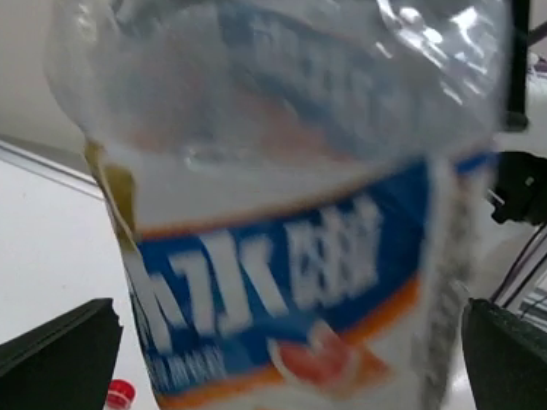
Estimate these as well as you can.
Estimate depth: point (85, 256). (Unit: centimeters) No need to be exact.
76 centimeters.
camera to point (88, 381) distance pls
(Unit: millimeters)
131 millimeters.
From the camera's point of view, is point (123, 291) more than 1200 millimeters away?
No.
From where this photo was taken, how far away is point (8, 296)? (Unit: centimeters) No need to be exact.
67 centimeters.
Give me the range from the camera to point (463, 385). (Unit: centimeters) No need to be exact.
79 centimeters.
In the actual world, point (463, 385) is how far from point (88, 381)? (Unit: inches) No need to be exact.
30 inches.
